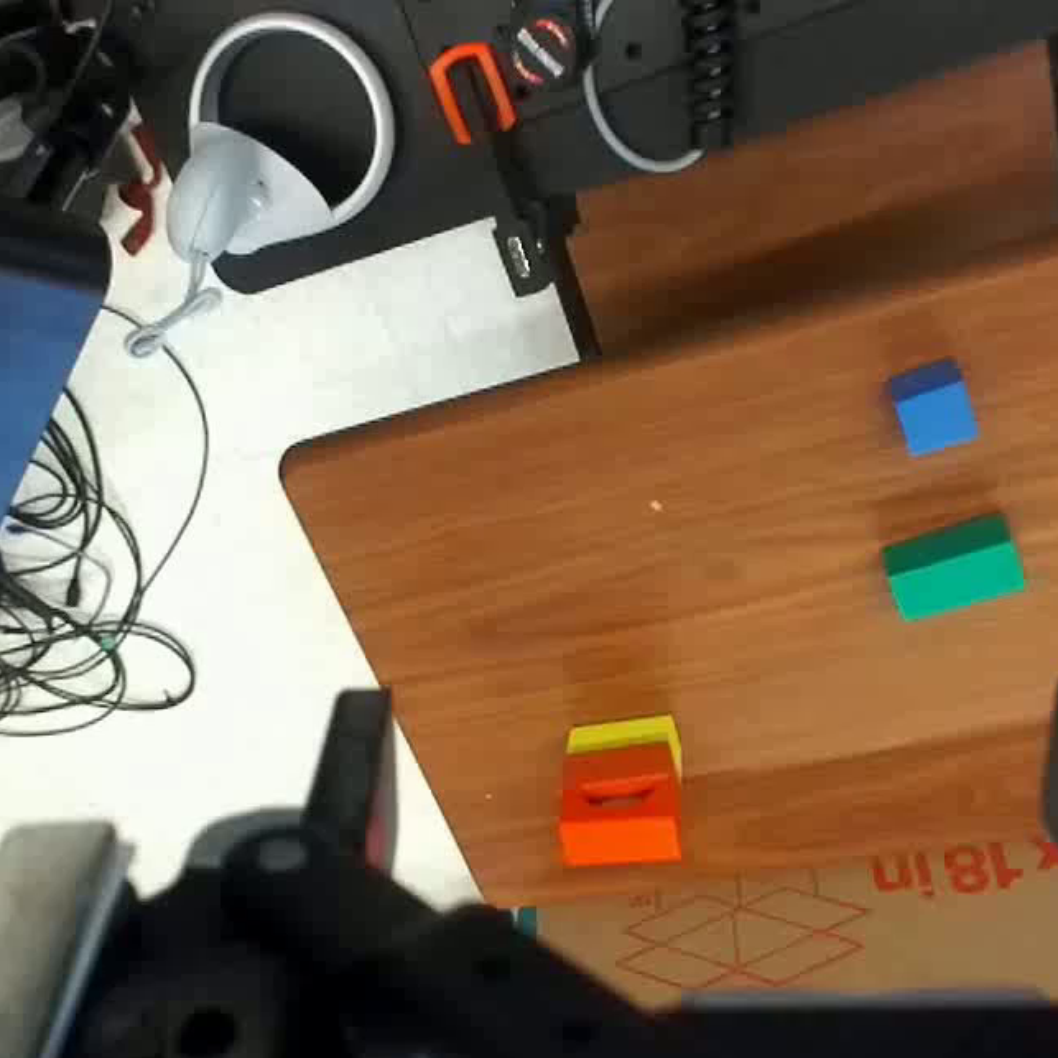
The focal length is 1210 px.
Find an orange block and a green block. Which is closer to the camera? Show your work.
Orange block: at (622, 779), depth: about 67.9 cm
Green block: at (951, 570), depth: about 59.5 cm
Compare the depths: 59.5 < 67.9
Closer to the camera: green block
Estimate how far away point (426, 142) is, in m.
0.557
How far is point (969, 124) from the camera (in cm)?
62.6
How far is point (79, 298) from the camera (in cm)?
35.7
